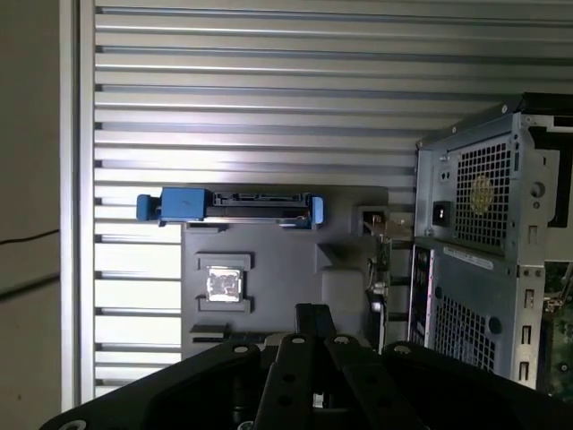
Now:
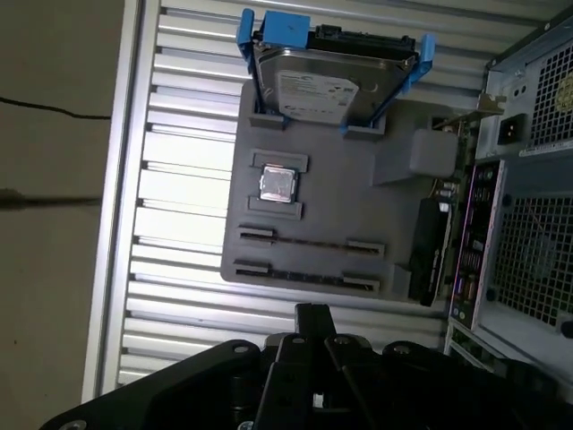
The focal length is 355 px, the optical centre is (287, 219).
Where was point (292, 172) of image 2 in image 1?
[237, 272]
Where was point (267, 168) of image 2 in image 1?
[212, 272]
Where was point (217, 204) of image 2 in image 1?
[171, 305]
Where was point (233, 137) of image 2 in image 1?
[178, 240]
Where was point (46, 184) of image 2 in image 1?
[32, 239]
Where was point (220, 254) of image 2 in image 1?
[179, 351]
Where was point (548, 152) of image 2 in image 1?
[463, 260]
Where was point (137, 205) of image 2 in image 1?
[95, 314]
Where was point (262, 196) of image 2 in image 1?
[211, 298]
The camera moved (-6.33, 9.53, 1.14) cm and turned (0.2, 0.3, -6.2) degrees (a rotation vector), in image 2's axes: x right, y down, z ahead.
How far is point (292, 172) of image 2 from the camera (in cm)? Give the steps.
In image 1: (237, 272)
Lens distortion: small
With the camera's turn undone = (237, 272) rotated by (-0.2, -0.3, 6.2) degrees = (230, 267)
Disparity in y = 267 - 172 = 95 px
Pixels from centre = 267 - 219 = 48 px
Depth = (focal length * move down - pixels from centre * move ahead) / disparity = (355 * 9.53 - 48 * 1.14) / 95 = (3383.15 - 54.72) / 95 = 3328.43 / 95 = 35.0 cm
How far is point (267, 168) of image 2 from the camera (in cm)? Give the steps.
In image 1: (212, 272)
Lens distortion: small
With the camera's turn undone = (212, 272) rotated by (-0.2, -0.3, 6.2) degrees = (205, 265)
Disparity in y = 265 - 168 = 97 px
Pixels from centre = 265 - 219 = 46 px
Depth = (focal length * move down - pixels from centre * move ahead) / disparity = (355 * 9.53 - 46 * 1.14) / 97 = (3383.15 - 52.44) / 97 = 3330.71 / 97 = 34.3 cm
